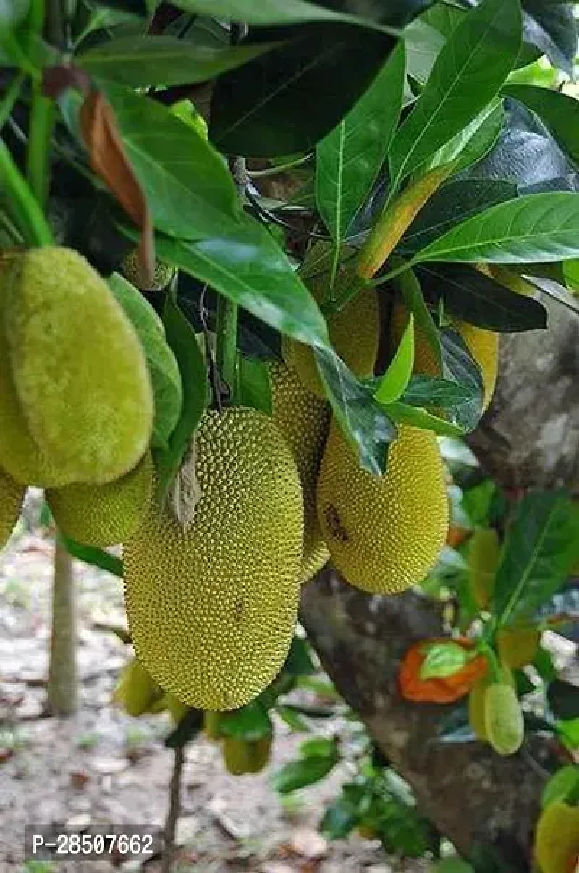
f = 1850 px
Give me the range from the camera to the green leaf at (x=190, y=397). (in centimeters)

I'd say 178.3 cm.

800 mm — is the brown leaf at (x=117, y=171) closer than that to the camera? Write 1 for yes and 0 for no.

0

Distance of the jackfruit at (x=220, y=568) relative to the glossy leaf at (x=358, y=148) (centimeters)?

Approximately 49.2 cm.

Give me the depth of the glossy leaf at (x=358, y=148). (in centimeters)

200.8 cm.

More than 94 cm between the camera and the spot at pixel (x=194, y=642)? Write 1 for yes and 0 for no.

1

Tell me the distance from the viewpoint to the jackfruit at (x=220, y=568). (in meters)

Looks like 2.092 m.

